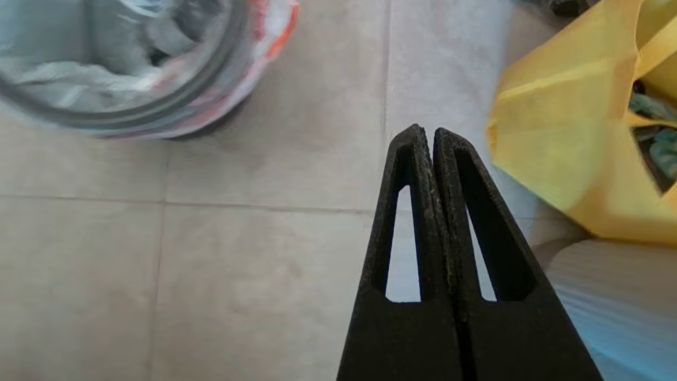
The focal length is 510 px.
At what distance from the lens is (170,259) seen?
0.727 m

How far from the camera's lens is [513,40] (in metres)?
0.745

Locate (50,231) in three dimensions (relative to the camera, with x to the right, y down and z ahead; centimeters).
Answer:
(-38.5, 5.4, 72.4)

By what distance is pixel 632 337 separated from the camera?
1.521 feet

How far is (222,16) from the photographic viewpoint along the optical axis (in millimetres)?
492

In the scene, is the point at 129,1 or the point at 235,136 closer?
the point at 129,1

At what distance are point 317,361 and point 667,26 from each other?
593 millimetres

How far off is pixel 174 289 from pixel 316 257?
19.6 cm

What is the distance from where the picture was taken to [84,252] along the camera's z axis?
72.4 cm

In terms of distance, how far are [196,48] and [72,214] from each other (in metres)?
0.350

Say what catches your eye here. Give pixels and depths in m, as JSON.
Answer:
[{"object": "full trash bag", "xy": [42, 12], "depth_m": 0.502}, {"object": "yellow fabric bag", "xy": [594, 140], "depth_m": 0.551}]

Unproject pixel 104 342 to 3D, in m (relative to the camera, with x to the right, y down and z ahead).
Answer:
(-0.310, 0.202, 0.719)

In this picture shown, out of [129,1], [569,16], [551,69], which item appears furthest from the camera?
[569,16]

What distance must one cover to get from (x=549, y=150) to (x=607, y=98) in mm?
117

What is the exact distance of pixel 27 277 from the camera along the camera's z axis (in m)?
0.720

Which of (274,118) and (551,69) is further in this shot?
(274,118)

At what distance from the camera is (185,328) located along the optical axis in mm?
723

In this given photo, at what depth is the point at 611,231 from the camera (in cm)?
57.7
